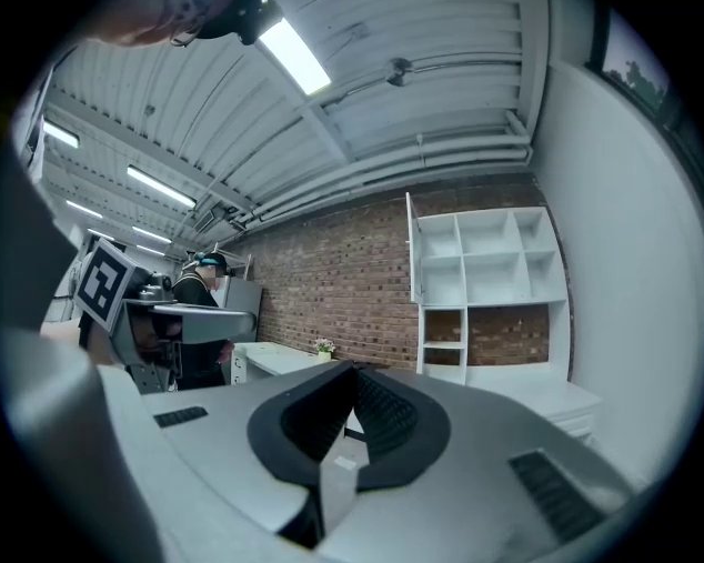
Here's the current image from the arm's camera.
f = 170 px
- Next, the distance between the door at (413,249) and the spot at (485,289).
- 0.74 m
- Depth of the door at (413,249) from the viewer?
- 0.85 m
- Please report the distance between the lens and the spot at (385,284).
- 1.51 m
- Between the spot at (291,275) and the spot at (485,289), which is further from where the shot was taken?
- The spot at (291,275)
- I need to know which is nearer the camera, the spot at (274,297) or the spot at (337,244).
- The spot at (337,244)
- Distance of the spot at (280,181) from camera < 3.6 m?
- Yep
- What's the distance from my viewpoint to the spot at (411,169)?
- 1.34 m
